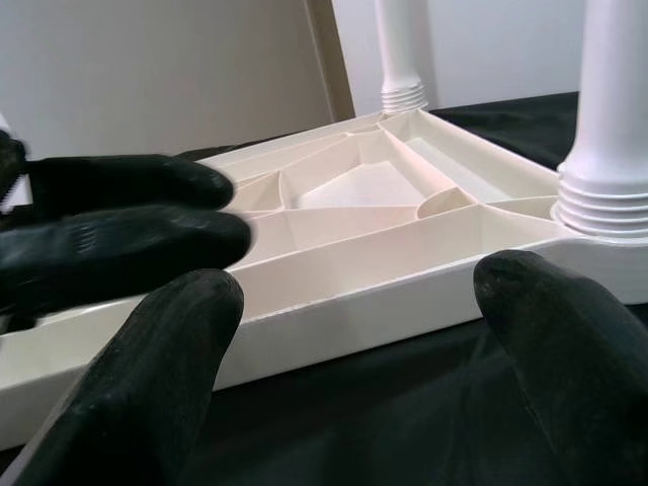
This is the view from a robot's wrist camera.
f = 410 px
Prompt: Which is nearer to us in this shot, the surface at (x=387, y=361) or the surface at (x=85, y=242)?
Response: The surface at (x=85, y=242).

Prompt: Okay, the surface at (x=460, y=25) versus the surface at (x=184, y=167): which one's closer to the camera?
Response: The surface at (x=184, y=167).

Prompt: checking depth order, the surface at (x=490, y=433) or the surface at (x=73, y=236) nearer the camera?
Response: The surface at (x=73, y=236).

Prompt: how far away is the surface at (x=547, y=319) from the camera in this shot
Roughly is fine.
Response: Approx. 7 centimetres.

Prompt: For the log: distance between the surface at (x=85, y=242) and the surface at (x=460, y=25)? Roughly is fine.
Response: Approx. 48 centimetres.

